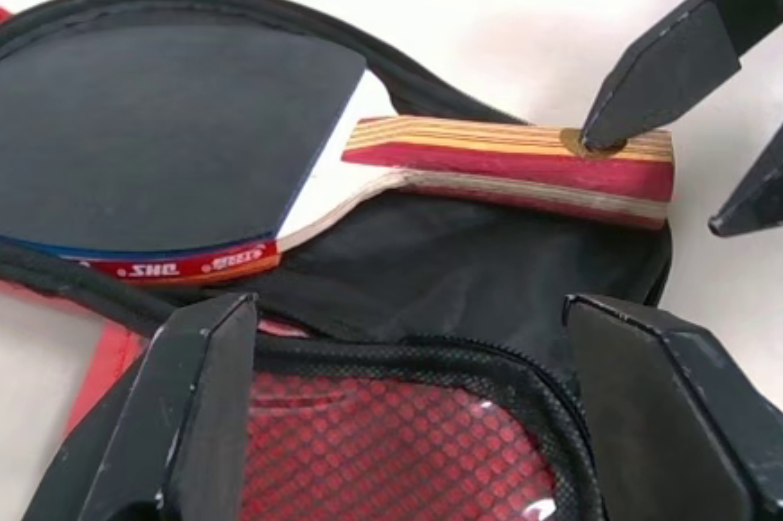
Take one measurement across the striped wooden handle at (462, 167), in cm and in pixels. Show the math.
Actual size ~ 9.8 cm
Endpoints: (345, 161), (673, 180)
Size in the image = sqrt((673 - 345)**2 + (180 - 161)**2) = 329 px
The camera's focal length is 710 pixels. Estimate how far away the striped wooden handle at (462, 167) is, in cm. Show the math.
Distance = focal length * actual size / size in the image = 710 * 9.8 / 329 = 21.1 cm
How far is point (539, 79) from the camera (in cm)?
28.6
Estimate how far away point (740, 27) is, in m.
0.196
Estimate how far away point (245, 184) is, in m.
0.213
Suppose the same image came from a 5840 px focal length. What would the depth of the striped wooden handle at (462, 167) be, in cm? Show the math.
Distance = focal length * actual size / size in the image = 5840 * 9.8 / 329 = 174.0 cm
